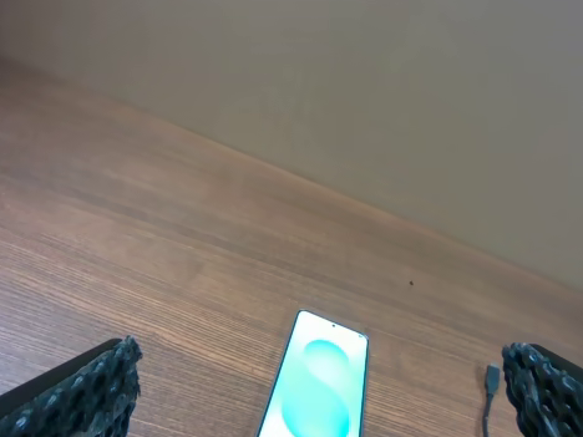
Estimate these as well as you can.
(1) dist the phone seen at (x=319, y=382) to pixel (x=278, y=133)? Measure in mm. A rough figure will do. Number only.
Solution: 394
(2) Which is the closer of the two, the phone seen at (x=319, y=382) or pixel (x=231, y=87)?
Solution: phone seen at (x=319, y=382)
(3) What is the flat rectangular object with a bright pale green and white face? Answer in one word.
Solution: Phone
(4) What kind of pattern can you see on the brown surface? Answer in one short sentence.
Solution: It has a streaky wood-grain pattern.
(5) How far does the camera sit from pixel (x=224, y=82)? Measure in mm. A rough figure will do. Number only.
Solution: 588
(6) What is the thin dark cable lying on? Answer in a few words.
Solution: The brown wooden surface
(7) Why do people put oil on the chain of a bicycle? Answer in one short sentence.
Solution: Oil reduces friction and wear and helps to prevent rust.
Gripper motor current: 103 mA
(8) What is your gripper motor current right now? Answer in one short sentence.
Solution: My gripper motor current is 103 mA.
